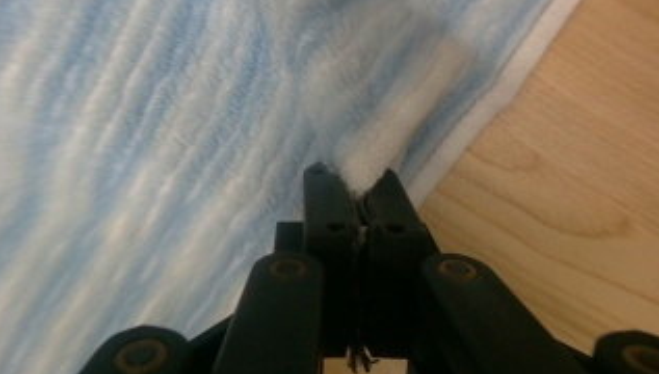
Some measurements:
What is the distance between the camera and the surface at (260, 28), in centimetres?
10.1cm
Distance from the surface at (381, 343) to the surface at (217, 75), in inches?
2.7in
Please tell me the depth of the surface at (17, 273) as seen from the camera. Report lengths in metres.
0.124m
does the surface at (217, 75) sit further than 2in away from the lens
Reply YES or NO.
YES
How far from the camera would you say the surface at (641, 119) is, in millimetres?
136mm
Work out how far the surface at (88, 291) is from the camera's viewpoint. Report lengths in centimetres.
10.9cm
